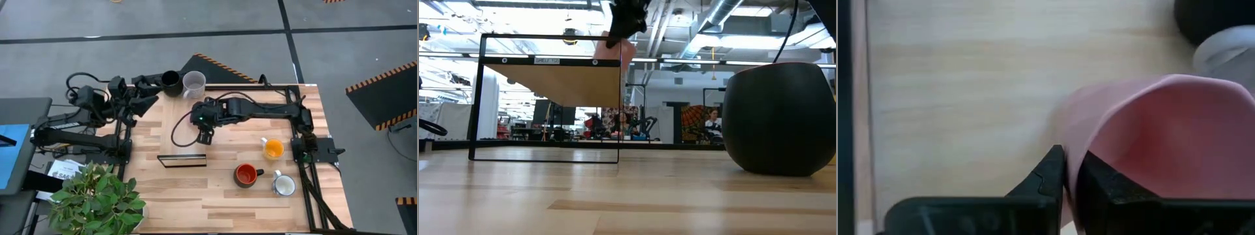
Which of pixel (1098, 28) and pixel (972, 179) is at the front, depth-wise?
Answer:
pixel (972, 179)
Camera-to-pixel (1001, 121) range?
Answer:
about 18cm
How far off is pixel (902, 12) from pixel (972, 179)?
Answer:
about 16cm
